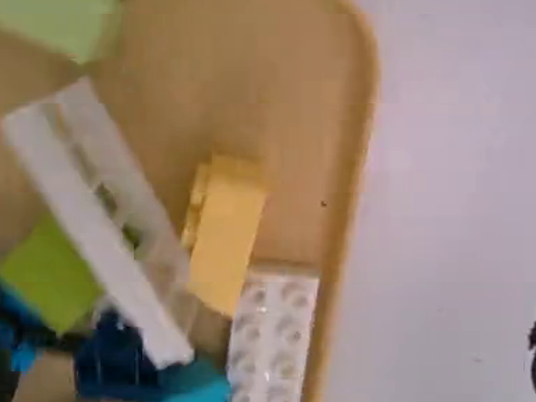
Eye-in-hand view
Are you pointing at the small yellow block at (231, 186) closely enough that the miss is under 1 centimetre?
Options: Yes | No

No

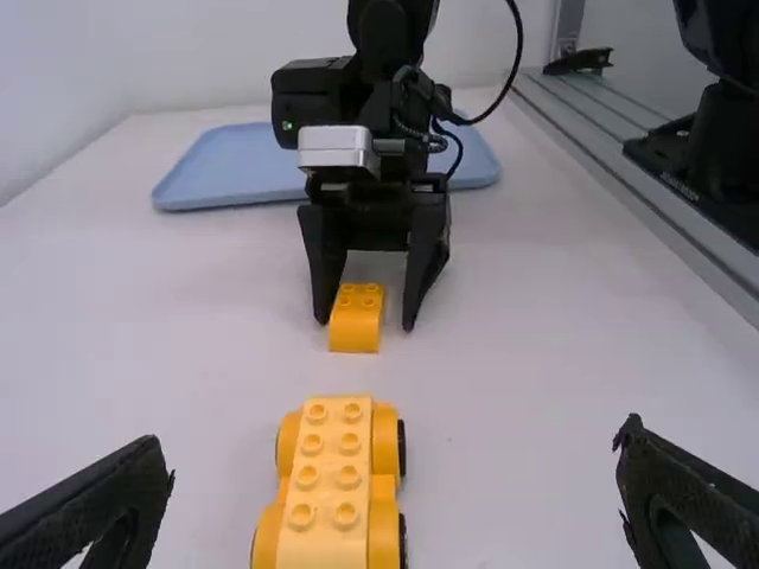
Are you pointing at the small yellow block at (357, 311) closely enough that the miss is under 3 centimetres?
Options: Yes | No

No

